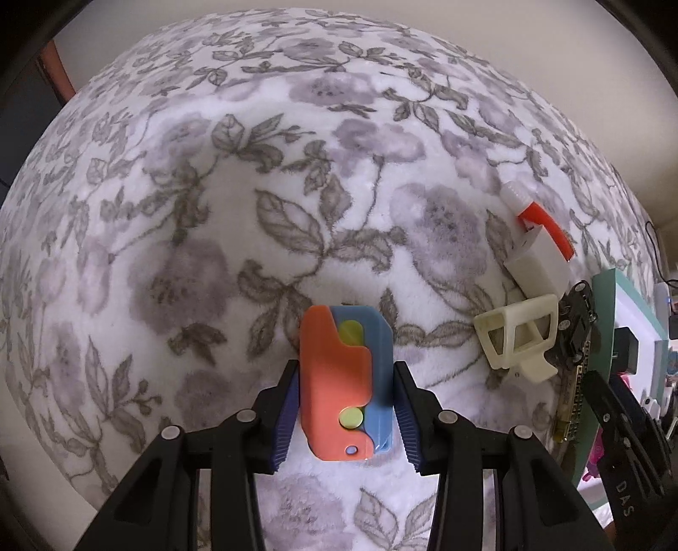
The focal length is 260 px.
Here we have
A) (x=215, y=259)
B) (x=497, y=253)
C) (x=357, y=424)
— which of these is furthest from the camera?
(x=497, y=253)

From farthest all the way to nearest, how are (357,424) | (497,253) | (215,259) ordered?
(497,253), (215,259), (357,424)

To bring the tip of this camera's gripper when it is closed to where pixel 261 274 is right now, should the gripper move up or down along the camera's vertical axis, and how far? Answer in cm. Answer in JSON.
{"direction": "up", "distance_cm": 4.7}

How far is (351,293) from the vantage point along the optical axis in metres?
0.136

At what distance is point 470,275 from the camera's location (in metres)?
0.147

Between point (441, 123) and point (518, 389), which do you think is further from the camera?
point (441, 123)

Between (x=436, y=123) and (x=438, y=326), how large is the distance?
16.5cm

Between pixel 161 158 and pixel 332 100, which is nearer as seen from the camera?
pixel 161 158

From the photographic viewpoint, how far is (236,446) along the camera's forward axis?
0.061 metres

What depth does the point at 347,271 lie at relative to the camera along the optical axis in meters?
0.138

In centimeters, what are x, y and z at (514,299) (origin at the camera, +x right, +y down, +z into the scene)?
(11.4, 0.1, 14.7)

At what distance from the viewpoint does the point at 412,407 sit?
0.082 meters

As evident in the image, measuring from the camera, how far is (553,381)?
0.461 ft

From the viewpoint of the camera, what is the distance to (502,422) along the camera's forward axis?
131 mm

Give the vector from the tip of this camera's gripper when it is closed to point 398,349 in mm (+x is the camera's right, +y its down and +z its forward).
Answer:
(29, -8, 3)

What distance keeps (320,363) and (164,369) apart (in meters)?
0.092

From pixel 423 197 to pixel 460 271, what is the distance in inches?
2.09

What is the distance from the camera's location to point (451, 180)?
159 mm

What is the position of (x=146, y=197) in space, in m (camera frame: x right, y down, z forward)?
(-0.137, -0.071, 0.134)

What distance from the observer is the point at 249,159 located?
0.479 feet

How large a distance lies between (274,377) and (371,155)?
0.489 feet

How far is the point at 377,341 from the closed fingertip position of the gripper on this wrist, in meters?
0.032

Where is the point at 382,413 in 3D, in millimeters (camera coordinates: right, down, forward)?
(16, 48, 101)

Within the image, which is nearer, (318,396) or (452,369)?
(318,396)

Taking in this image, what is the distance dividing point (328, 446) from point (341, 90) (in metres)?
0.248

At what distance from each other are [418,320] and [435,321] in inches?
0.41

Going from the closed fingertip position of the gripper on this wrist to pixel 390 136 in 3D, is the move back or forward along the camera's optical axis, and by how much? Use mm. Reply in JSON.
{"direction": "forward", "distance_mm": 31}
